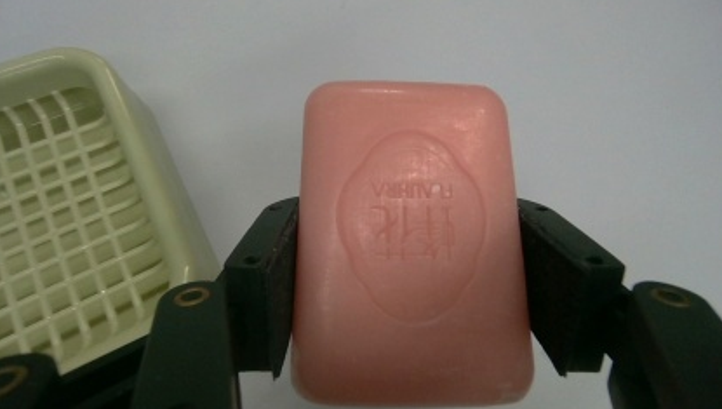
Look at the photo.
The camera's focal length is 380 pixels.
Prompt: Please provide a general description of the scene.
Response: A dark gripper holds a pink bar of soap with an embossed oval emblem above a plain, light-coloured surface. A pale yellow-green container with a grid-like base is partly visible at the left.

Prompt: So is the surface at [258, 188] further from the camera than 0.12 meters, would you say?
Response: yes

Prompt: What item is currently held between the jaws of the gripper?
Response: A bar of soap

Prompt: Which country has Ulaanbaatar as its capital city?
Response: Ulaanbaatar is the capital city of Mongolia.

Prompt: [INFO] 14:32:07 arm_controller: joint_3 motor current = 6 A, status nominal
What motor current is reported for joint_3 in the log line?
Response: 6 A

Prompt: What's the range from the camera to the pale yellow-green soap dish located at [164, 181]?
Response: 0.132 meters

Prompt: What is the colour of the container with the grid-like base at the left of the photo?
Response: The container is pale yellow-green.

